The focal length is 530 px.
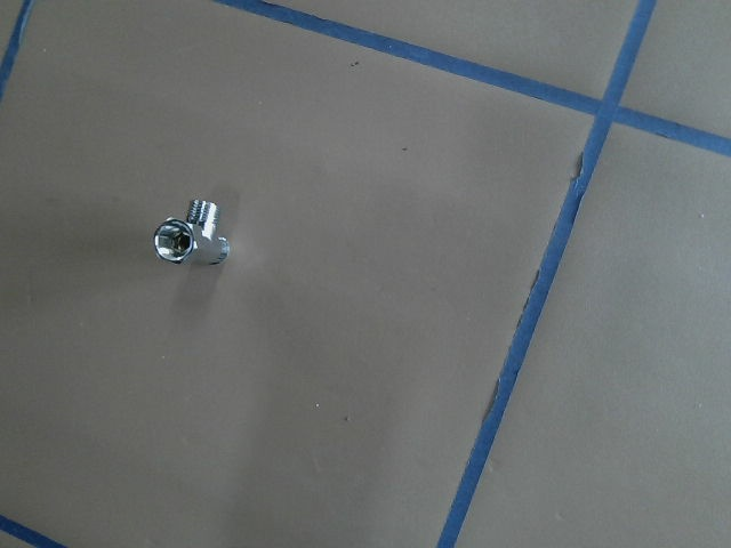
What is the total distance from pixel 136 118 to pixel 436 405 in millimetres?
279

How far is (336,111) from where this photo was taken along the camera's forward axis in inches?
13.56

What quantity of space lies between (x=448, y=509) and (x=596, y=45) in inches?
11.88

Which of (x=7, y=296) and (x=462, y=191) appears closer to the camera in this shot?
(x=462, y=191)

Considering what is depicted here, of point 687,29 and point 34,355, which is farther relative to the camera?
point 34,355

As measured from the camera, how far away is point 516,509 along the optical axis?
323 mm

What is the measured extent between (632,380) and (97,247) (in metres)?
0.357

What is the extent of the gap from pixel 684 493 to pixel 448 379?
6.01 inches

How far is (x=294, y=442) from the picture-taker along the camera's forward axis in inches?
13.46

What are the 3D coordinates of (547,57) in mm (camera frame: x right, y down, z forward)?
(112, -134, 328)

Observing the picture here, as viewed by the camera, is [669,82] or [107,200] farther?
[107,200]

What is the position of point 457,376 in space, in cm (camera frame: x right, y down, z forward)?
(5.6, 6.5, 33.0)

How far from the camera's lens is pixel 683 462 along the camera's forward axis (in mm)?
312

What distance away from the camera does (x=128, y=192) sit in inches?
14.25

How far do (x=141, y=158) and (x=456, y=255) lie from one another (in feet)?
0.732

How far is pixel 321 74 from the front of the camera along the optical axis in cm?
34.6

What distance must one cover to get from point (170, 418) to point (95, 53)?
258 millimetres

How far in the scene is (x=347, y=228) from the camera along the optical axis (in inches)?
13.44

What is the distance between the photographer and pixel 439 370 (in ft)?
1.087

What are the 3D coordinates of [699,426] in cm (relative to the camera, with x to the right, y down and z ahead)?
(19.7, 9.1, 31.1)

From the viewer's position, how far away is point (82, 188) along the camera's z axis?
14.42 inches
